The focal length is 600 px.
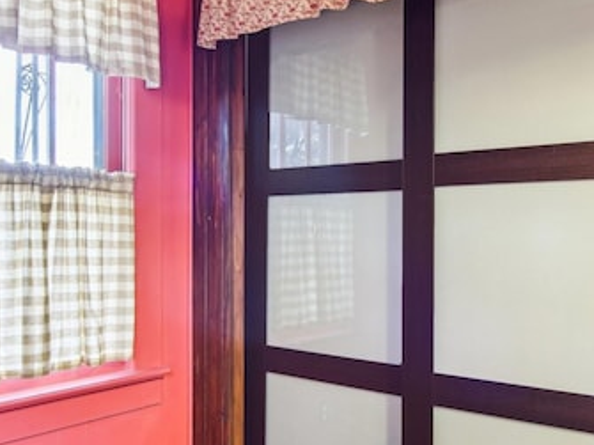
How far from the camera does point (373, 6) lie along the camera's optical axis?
2.19 meters

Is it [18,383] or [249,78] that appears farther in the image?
[249,78]

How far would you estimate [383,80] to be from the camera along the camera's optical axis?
218 centimetres

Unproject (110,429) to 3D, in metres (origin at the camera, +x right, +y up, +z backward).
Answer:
(-0.73, -0.81, -2.31)

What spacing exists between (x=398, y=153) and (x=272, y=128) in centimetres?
59

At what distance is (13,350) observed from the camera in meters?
1.97

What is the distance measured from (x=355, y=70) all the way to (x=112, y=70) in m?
0.91

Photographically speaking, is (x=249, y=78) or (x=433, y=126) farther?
(x=249, y=78)

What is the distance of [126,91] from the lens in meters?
2.39

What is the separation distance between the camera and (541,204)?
1.84 m

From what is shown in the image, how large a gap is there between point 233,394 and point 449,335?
0.99 meters

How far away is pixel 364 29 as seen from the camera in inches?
87.6

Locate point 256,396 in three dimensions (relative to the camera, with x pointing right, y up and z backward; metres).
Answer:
(-0.17, -0.73, -2.50)

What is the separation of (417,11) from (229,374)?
5.22 ft

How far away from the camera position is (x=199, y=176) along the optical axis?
260 centimetres

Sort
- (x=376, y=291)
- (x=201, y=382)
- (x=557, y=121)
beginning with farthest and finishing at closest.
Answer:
(x=201, y=382) > (x=376, y=291) > (x=557, y=121)

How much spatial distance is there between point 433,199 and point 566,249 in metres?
0.44

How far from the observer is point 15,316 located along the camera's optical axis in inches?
77.6

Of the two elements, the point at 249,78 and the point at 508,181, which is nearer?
the point at 508,181

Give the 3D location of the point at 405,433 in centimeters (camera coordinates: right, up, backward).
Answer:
(37, -73, -207)

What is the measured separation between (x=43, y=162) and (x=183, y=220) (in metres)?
0.66

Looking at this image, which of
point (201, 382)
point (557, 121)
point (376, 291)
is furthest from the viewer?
point (201, 382)

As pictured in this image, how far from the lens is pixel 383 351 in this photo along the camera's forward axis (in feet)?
7.05
